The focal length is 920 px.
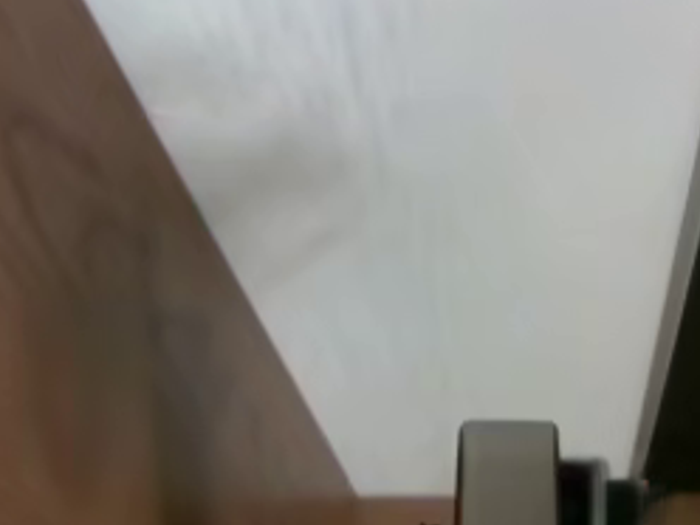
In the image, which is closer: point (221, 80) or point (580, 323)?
point (221, 80)

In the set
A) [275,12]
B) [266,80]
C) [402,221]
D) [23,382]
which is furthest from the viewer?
[402,221]

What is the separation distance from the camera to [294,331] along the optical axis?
86.9cm

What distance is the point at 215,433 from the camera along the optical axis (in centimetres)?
74.9

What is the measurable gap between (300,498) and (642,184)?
54.6 centimetres

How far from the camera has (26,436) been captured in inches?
19.29

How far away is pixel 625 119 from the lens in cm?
56.2

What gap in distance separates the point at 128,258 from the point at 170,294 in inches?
2.73

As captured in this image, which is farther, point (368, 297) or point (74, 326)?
point (368, 297)

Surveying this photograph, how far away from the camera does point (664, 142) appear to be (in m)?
0.575

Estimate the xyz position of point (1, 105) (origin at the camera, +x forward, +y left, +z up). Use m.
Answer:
(0.470, 0.162, 0.074)

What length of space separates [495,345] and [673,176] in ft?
0.975

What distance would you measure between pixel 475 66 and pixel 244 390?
0.393 metres

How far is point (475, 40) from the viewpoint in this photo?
52.6 cm

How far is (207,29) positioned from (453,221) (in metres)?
0.231

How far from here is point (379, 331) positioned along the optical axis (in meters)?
0.850

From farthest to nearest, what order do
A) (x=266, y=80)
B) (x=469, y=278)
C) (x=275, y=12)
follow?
(x=469, y=278), (x=266, y=80), (x=275, y=12)

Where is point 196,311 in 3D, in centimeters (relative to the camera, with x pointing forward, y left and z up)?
(70.9, 11.0, -3.7)

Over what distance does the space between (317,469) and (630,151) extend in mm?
608

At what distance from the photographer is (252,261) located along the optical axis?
30.35 inches

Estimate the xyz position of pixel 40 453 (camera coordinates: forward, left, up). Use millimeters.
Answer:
(502, 154, -97)

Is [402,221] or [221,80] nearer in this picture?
[221,80]

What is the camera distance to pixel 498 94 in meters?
0.560
